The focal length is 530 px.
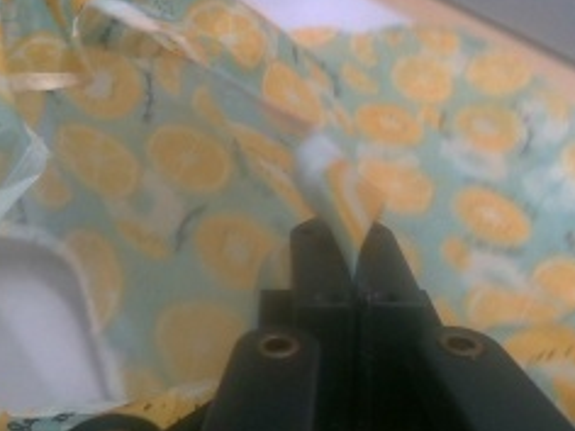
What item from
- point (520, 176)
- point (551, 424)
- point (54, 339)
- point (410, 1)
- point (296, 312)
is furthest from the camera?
point (410, 1)

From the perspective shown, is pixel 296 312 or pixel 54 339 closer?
pixel 296 312

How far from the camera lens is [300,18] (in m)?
0.495

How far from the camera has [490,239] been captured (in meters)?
0.302

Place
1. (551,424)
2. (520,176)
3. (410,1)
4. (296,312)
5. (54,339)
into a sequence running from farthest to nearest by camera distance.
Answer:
(410,1), (520,176), (54,339), (296,312), (551,424)

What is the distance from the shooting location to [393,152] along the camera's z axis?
1.143 ft

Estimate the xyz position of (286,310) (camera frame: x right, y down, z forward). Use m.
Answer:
(0.000, 0.016, 0.086)

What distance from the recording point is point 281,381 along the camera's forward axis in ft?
0.214

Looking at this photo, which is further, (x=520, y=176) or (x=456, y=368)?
(x=520, y=176)

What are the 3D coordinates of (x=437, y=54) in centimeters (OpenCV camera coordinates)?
(12.0, -12.9, 42.9)

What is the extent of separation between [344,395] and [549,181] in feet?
1.010

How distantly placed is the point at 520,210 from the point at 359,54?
0.599 ft

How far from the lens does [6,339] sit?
0.250 metres

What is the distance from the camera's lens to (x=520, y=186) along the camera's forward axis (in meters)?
0.335

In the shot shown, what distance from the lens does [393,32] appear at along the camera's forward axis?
0.446m

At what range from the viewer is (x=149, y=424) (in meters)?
0.060

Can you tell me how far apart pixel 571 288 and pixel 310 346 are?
25.5 cm

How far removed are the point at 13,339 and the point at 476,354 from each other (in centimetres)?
24.2

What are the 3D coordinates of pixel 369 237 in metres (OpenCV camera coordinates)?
(0.016, 0.004, 0.104)

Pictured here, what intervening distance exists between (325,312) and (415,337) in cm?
1.4

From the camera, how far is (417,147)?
1.159 ft

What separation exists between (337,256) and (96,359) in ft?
0.620
